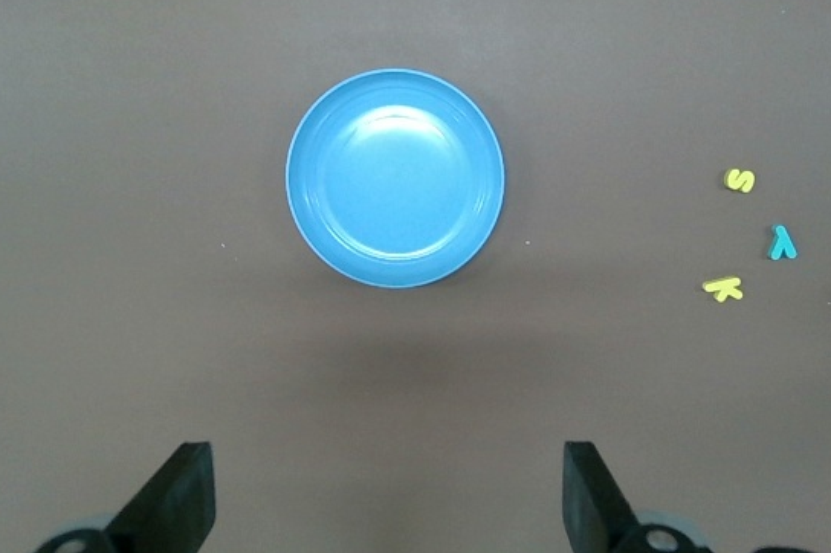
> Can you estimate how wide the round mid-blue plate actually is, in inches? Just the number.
7.8
